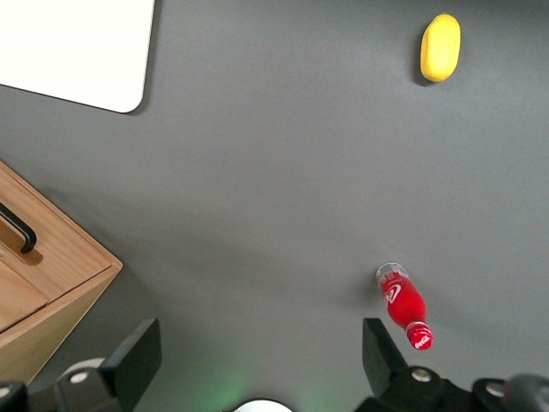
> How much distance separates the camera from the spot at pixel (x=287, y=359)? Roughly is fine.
630 mm.
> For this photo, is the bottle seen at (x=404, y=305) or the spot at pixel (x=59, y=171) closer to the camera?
The bottle seen at (x=404, y=305).
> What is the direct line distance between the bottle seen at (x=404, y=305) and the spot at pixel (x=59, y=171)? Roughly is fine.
593 mm.
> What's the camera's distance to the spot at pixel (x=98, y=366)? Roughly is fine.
108 mm.
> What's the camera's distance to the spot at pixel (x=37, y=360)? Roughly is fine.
594 mm.
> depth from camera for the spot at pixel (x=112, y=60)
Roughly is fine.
541 mm.
